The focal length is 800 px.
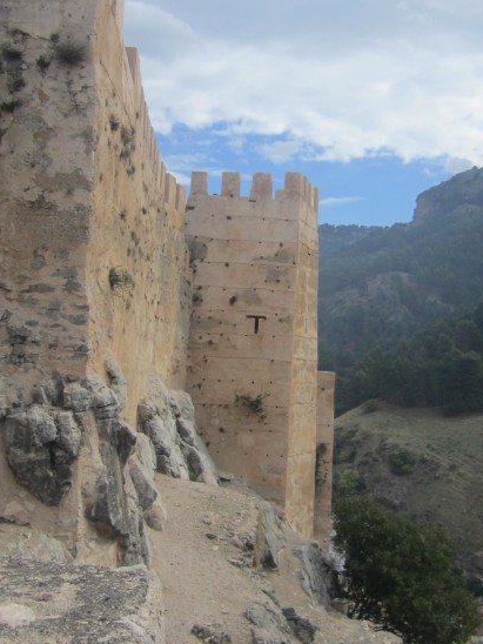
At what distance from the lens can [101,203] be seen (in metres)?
7.84

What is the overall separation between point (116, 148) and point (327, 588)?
9461mm

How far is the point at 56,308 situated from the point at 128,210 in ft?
9.47

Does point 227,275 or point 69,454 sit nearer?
point 69,454

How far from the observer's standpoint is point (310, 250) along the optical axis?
17482mm

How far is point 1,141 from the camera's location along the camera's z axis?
7170mm

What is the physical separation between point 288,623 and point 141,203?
5.75m

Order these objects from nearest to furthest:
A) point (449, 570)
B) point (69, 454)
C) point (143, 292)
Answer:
point (69, 454), point (143, 292), point (449, 570)

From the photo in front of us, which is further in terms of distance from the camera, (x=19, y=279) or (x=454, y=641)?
(x=454, y=641)

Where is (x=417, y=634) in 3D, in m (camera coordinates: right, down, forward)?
(3.64, 6.43, 16.37)

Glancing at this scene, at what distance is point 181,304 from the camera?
15.6 metres

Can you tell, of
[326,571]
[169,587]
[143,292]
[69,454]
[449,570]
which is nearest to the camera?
[69,454]

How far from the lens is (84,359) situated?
7.20 m

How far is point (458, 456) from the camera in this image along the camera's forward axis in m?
51.7

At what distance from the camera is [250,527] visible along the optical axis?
1142 centimetres

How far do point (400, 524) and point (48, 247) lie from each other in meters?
13.8

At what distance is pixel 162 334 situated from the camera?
13.5 meters

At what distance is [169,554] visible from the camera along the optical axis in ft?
31.9

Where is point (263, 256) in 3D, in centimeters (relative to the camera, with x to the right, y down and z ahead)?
(46, -135, 1643)

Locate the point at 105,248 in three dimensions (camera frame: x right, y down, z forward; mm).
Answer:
(-1388, -753, 8191)

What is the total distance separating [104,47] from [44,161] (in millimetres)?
1356

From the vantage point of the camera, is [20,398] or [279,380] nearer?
[20,398]

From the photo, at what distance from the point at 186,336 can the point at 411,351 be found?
51.0m
